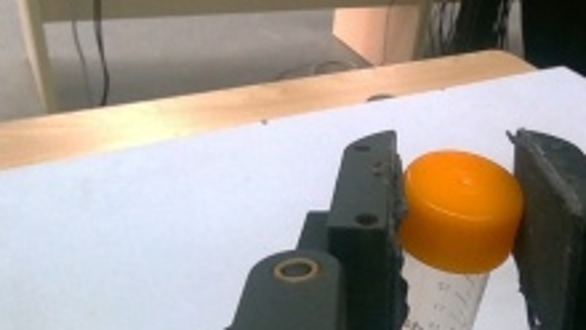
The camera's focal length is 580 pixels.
From where the picture was taken, the point at (507, 230) is about 96 mm away.
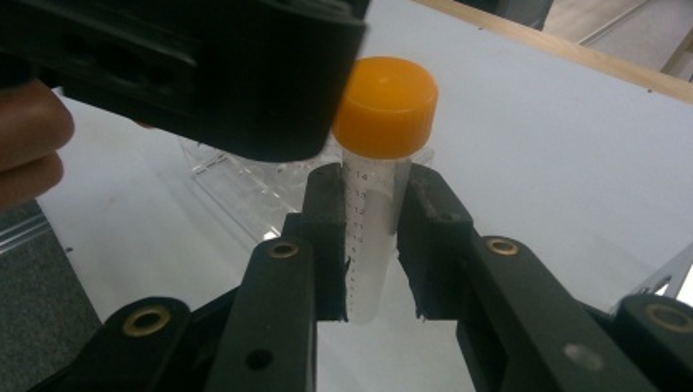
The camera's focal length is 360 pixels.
From where the picture was taken, the orange cap at (388, 108) is about 58 mm away.
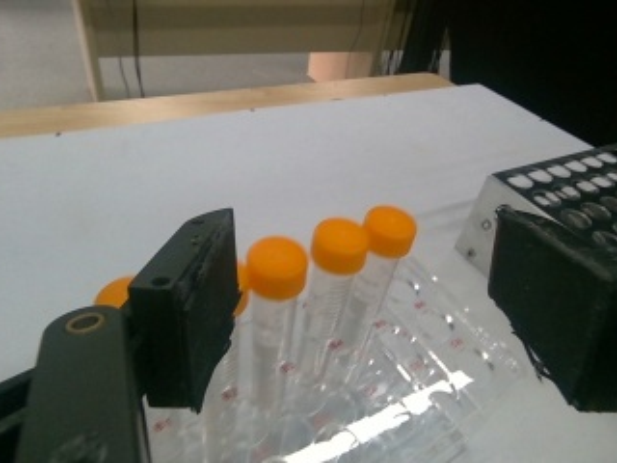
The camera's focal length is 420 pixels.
From where the picture was taken, the point at (309, 313) is about 175 mm away.
